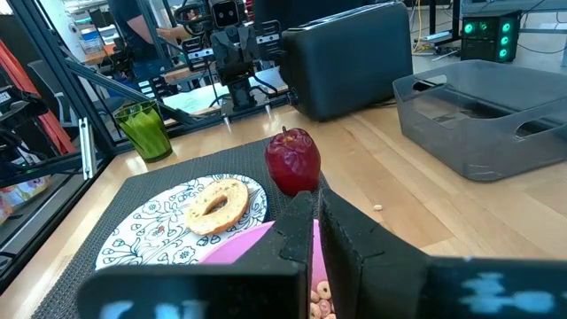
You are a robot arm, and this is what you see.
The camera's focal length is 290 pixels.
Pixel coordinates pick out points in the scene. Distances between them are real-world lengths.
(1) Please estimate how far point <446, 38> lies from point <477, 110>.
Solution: Around 392.8 centimeters, point to point.
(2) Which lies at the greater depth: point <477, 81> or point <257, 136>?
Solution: Point <257, 136> is further.
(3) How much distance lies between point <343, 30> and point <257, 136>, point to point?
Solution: Roughly 25.7 centimeters in a straight line.
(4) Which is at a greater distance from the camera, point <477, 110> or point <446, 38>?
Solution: point <446, 38>
